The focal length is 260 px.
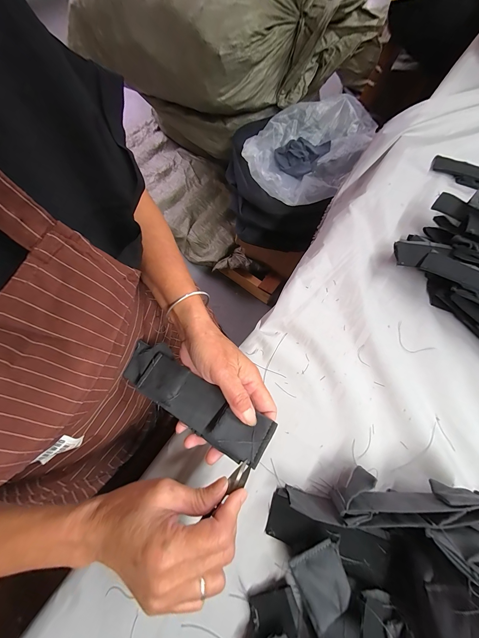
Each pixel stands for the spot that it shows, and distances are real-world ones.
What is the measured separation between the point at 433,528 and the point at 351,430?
103 millimetres

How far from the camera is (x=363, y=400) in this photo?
32.4 cm

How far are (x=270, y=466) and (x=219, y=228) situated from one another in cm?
109.0

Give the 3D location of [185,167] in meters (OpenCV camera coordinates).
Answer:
(-0.276, -0.777, 1.335)

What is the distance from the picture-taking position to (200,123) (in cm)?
104.0

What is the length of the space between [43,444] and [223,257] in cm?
100.8

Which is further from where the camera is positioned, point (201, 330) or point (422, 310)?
point (422, 310)

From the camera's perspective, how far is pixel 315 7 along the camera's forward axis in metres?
0.785

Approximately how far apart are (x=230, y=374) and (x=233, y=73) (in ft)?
3.123

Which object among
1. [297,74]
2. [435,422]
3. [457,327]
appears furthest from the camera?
[297,74]

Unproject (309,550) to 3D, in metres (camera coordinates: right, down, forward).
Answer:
(0.068, 0.224, 0.249)

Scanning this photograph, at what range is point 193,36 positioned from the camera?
722mm

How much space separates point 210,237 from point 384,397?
102.9 centimetres

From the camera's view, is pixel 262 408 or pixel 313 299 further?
pixel 313 299

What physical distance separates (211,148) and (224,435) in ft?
4.002

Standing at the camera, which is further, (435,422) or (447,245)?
(447,245)

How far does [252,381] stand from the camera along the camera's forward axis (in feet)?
0.850

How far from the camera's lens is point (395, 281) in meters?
0.396

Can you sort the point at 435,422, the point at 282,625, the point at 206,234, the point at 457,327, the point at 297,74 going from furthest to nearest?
the point at 206,234
the point at 297,74
the point at 457,327
the point at 435,422
the point at 282,625

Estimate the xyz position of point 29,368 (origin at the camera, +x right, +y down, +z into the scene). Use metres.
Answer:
(-0.152, 0.036, 0.187)

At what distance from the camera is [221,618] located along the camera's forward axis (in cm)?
24.9

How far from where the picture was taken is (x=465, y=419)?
0.323m

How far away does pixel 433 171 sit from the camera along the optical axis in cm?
48.2
